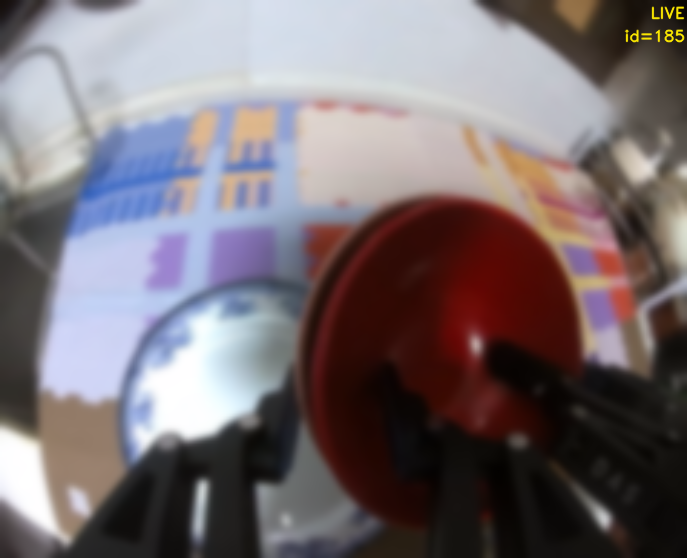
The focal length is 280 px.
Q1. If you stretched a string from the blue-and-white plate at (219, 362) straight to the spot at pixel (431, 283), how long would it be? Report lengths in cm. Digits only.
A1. 16.0

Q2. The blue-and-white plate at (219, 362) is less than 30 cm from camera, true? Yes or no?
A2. yes

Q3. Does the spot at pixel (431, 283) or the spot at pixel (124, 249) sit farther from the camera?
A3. spot at pixel (124, 249)

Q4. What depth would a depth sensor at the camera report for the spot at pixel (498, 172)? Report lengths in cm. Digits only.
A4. 38.7

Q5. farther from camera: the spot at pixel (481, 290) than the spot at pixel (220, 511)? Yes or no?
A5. yes

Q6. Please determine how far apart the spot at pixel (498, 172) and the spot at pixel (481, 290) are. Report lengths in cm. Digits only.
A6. 36.8

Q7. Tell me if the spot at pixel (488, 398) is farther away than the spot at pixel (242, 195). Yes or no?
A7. no

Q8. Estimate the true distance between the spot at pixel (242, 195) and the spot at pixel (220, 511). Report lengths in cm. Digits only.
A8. 28.0

